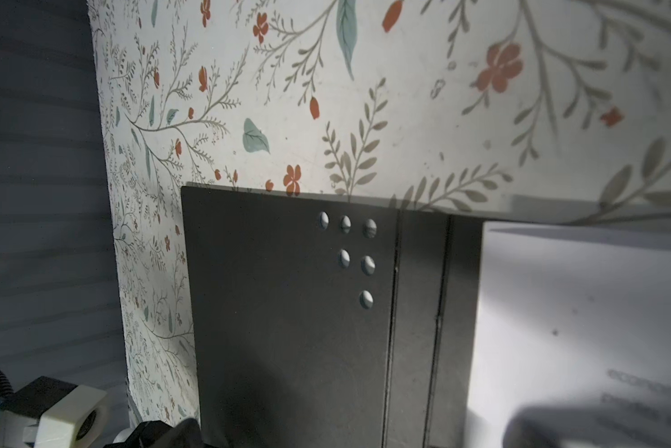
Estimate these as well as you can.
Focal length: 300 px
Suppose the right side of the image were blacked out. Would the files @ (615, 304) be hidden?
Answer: yes
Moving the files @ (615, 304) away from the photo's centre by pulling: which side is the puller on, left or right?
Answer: right
